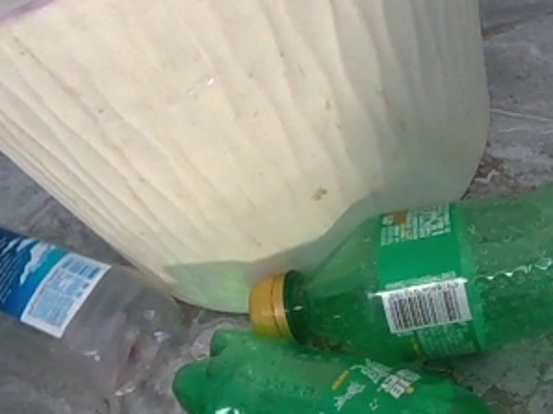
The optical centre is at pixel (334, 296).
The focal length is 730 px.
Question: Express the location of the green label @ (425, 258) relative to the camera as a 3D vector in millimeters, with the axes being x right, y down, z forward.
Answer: (34, -14, 269)

